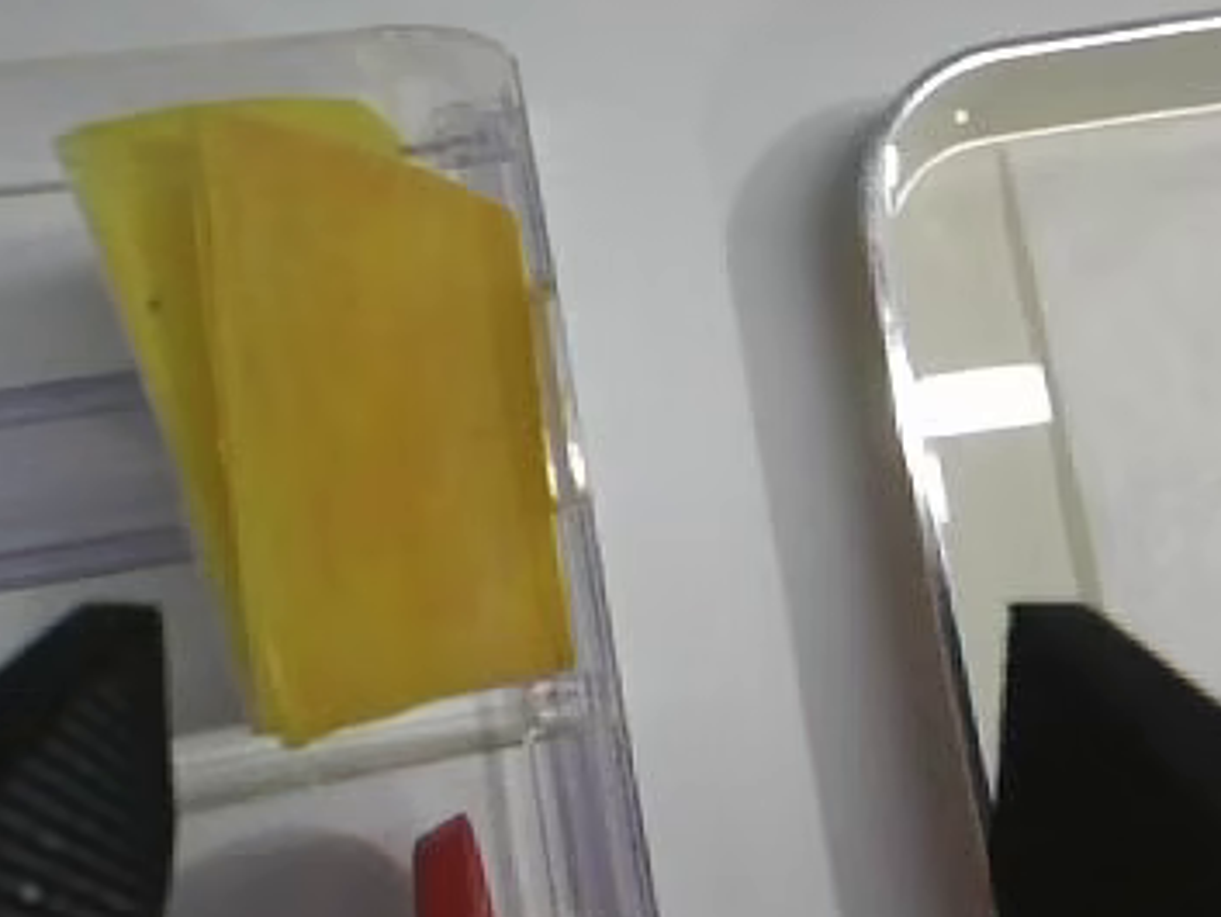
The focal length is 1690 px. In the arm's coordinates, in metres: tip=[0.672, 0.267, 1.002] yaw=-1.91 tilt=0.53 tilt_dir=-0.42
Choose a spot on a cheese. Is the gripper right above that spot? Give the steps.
Cheese: pixel (375, 434)
Spot straight below the gripper: (536, 655)
Offset right in the image ≈ -0.024 m
Offset up in the image ≈ 0.032 m
Image right, in the arm's axes = (cos(yaw), sin(yaw)) = (cos(-1.91), sin(-1.91)) = (-0.333, -0.943)
Image up, in the arm's axes = (-sin(yaw), cos(yaw)) = (0.943, -0.333)
Move = offset right × image right + offset up × image up = -0.024 × (-0.333, -0.943) + 0.032 × (0.943, -0.333) = (0.038, 0.012) m
New position = tip + move = (0.672, 0.267) + (0.038, 0.012) = (0.710, 0.279) m
Distance to move = √(0.038² + 0.012²) = 0.040 m
Lined up (within 0.02 m)? 0.040 ≥ 0.02, so no
